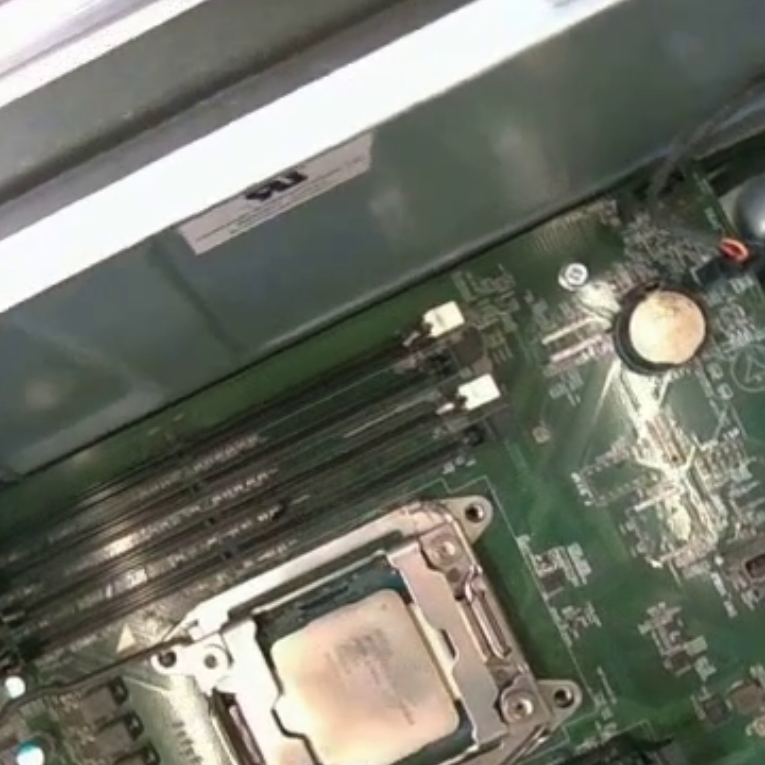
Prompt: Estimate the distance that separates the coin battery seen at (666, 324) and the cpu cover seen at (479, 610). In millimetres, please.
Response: The distance is about 90 millimetres.

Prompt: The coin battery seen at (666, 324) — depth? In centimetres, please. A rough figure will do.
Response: I'd say 22 centimetres.

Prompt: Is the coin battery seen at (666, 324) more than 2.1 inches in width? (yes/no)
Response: No.

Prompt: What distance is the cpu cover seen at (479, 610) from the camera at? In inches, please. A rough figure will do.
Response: It's roughly 9 inches from the lens.

